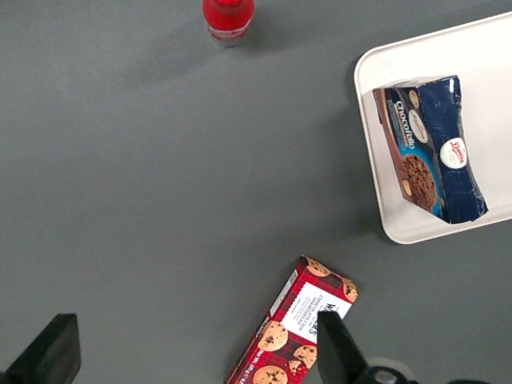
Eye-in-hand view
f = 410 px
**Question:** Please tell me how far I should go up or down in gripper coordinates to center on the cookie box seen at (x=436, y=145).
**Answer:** Up 0.048 m

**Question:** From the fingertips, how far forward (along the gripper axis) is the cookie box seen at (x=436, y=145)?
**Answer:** Around 0.248 m

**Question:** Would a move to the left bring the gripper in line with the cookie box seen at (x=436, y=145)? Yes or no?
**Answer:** No

